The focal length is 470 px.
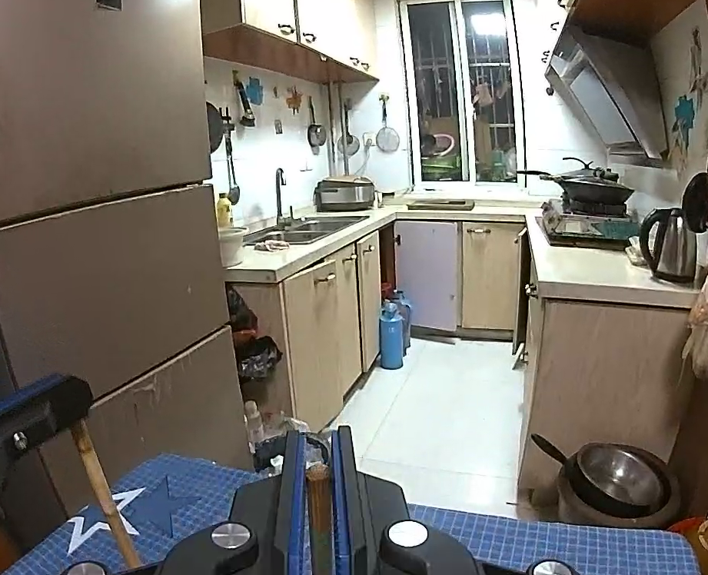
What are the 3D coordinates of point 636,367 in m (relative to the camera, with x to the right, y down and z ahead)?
(0.823, 0.216, 1.183)

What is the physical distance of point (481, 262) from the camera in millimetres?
2668

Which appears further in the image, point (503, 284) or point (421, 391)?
point (503, 284)

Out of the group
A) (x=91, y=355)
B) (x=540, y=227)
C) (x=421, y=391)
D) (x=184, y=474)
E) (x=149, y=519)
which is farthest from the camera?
(x=421, y=391)

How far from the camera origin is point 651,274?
1.276 metres

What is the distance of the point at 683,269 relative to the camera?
116.4cm

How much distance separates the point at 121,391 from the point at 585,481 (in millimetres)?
1124

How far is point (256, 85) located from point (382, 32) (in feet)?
3.777

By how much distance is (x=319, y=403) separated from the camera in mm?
1848

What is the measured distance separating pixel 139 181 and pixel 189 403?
0.493 meters

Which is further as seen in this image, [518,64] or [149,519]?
[518,64]

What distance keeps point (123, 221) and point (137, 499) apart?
501 millimetres

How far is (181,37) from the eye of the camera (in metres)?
0.883

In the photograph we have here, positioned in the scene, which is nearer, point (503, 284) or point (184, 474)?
point (184, 474)

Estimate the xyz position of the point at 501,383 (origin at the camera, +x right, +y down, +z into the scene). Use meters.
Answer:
(0.763, 0.484, 2.323)

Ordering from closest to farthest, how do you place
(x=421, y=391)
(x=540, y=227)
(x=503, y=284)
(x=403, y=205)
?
1. (x=540, y=227)
2. (x=421, y=391)
3. (x=503, y=284)
4. (x=403, y=205)

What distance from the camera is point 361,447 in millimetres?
1879

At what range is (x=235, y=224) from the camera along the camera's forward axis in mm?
2183

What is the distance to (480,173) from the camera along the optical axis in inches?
123.89

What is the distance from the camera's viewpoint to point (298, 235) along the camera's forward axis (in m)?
2.131

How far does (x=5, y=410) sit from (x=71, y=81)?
751 millimetres

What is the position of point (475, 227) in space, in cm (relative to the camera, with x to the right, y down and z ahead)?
(69.7, -34.8, 265.0)

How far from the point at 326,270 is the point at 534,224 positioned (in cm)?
104.9
